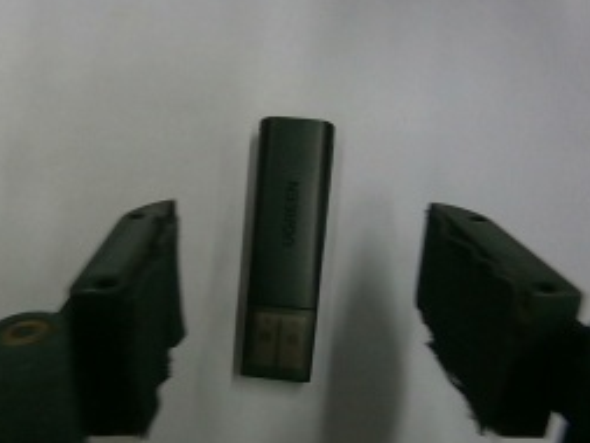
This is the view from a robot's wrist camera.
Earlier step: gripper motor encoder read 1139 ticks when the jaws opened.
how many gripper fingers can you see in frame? Two gripper fingers are visible.
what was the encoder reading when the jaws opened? 1139 ticks
What is the direct line distance between the spot at pixel [103, 245] and the dark USB stick at pixel [288, 248]? No need to be exact. Use a full sentence. From the spot at pixel [103, 245] to the dark USB stick at pixel [288, 248] it is 2 in.
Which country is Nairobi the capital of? Kenya
How do the spot at pixel [586, 367] and the spot at pixel [549, 238] compare, which is closer to the camera? Use a full sentence. In this photo, of the spot at pixel [586, 367] and the spot at pixel [549, 238], the one closer to the camera is the spot at pixel [586, 367].
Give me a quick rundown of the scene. A small dark item lies on a plain pale surface, roughly upright in the view. Black gripper jaws come in from the left and right edges, open on either side of it. Nothing else is on the surface.
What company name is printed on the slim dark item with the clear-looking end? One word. UGREEN
